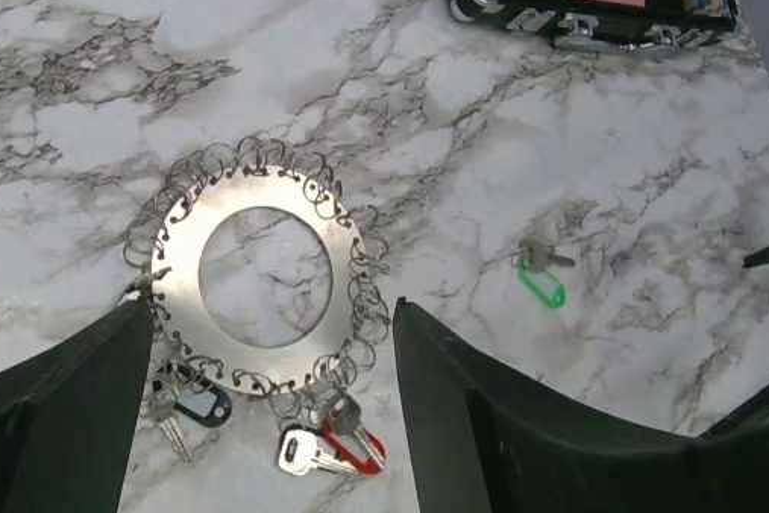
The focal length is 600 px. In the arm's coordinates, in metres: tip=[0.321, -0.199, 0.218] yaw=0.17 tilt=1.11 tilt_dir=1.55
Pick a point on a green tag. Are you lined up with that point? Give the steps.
Green tag: pixel (543, 284)
Spot straight below the gripper: (156, 343)
Error right in the picture ≈ 0.281 m
Error up in the picture ≈ 0.046 m
Picture right, in the arm's axes = (cos(yaw), sin(yaw)) = (cos(0.17), sin(0.17)) = (0.986, 0.169)
Picture up, in the arm's axes = (-sin(yaw), cos(yaw)) = (-0.169, 0.986)
Move = error right · picture right + error up · picture up = 0.281 · (0.986, 0.169) + 0.046 · (-0.169, 0.986) = (0.269, 0.093) m
New position = tip + move = (0.321, -0.199) + (0.269, 0.093) = (0.590, -0.106) m
Distance to move = √(0.269² + 0.093²) = 0.285 m
Lined up (within 0.02 m)? 0.285 ≥ 0.02, so no
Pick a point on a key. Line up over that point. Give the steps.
Key: pixel (301, 454)
Spot straight below the gripper: (156, 343)
Error right in the picture ≈ 0.087 m
Error up in the picture ≈ -0.064 m
Picture right, in the arm's axes = (cos(yaw), sin(yaw)) = (cos(0.17), sin(0.17)) = (0.986, 0.169)
Picture up, in the arm's axes = (-sin(yaw), cos(yaw)) = (-0.169, 0.986)
Move = error right · picture right + error up · picture up = 0.087 · (0.986, 0.169) + (-0.064) · (-0.169, 0.986) = (0.097, -0.048) m
New position = tip + move = (0.321, -0.199) + (0.097, -0.048) = (0.418, -0.247) m
Distance to move = √(0.097² + (-0.048)²) = 0.108 m
Already lined up (within 0.02 m)? 0.108 ≥ 0.02, so no
